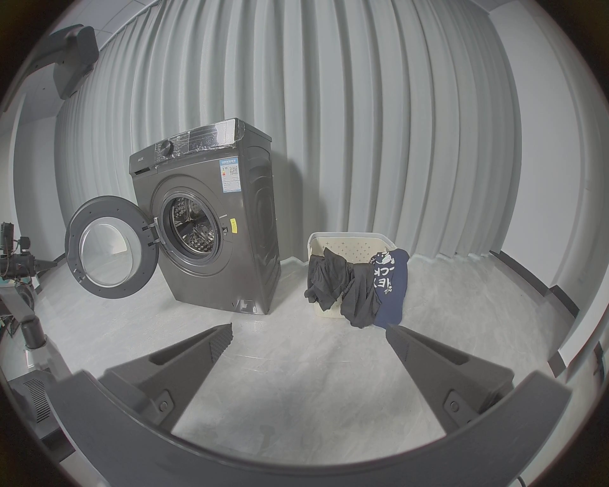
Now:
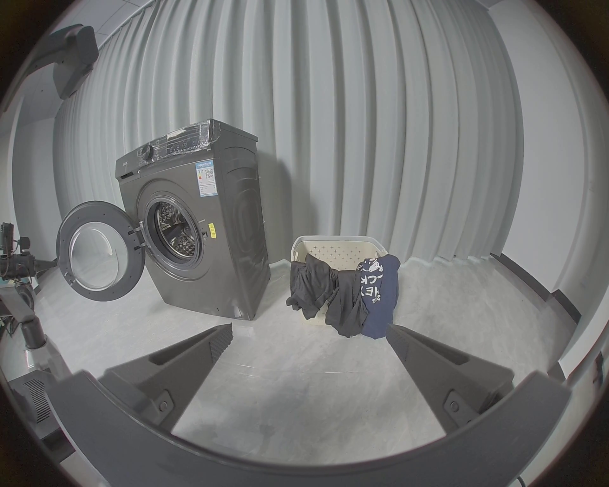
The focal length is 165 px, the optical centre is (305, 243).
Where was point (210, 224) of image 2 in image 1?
[232, 220]
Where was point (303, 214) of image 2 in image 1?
[313, 212]
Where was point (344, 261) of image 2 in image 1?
[354, 256]
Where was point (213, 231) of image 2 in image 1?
[234, 226]
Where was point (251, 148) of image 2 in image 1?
[267, 148]
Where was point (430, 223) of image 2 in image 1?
[433, 221]
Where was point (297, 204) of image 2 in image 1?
[307, 202]
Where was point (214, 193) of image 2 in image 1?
[238, 189]
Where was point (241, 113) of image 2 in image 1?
[252, 113]
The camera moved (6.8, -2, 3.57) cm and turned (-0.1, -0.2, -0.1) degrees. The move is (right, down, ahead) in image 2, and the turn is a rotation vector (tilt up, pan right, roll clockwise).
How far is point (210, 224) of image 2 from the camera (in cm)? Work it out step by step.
Match in image 1: (232, 220)
Lens distortion: too large to triangulate
Estimated depth ≈ 51.3 cm
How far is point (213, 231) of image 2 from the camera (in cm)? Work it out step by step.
Match in image 1: (234, 226)
Lens distortion: too large to triangulate
Estimated depth ≈ 52.5 cm
